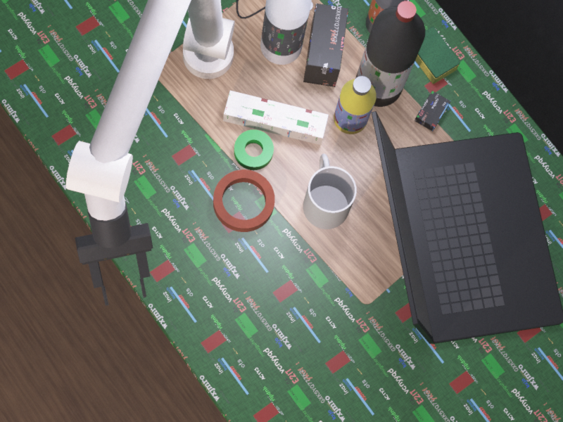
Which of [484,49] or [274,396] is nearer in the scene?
[274,396]

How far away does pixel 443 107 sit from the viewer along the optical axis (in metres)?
2.316

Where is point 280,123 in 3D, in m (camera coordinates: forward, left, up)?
(2.270, 0.002, 0.154)

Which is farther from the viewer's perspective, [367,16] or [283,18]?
[367,16]

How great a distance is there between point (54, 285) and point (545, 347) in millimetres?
1139

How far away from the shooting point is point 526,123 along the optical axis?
2.345 meters

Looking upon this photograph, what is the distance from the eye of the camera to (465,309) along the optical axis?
2.220 meters

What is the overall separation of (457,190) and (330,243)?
24.6 cm

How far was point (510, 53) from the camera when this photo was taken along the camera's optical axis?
275.2 cm

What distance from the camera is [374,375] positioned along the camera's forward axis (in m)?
2.192

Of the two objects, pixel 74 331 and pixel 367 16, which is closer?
pixel 367 16

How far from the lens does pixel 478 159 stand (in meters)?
2.303

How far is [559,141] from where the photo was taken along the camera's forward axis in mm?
2799

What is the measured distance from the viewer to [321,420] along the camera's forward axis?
216.3cm

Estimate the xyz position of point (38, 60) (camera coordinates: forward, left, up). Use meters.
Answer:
(2.313, 0.436, 0.270)

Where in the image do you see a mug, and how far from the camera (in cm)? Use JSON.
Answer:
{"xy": [329, 195], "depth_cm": 227.1}

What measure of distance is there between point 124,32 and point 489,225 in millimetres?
742

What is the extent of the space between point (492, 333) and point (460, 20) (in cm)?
91.0
